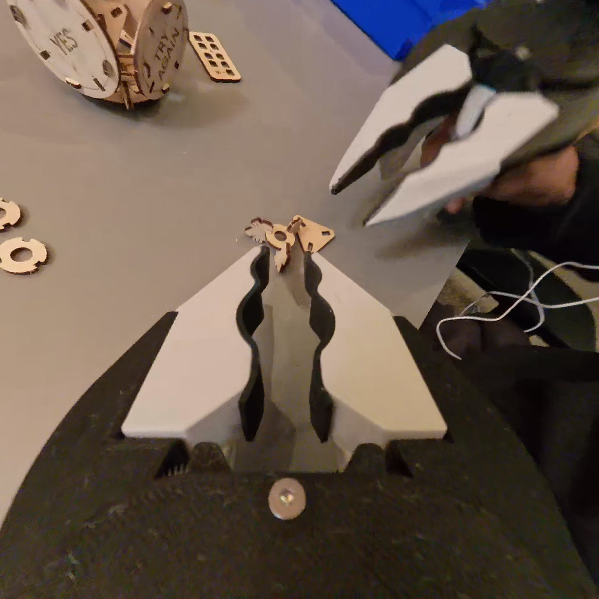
1. How far back from the lens is the surface at x=409, y=148?
roughly 19.5 cm
2. quick check: the surface at x=22, y=461 or the surface at x=407, y=267 closer to cam?
the surface at x=22, y=461
3. depth of the surface at x=159, y=448
roughly 6.2 cm
4. Find the distance between the surface at x=73, y=251 and the camera.
roughly 14.3 cm
5. What depth would a depth sensor at the camera report for the surface at x=142, y=220?
roughly 16.2 cm
6. In this image, is the surface at x=124, y=95 over 10 cm away from the camera?
yep
7. How far is the surface at x=142, y=220 away from the surface at x=124, y=95?
roughly 7.6 cm
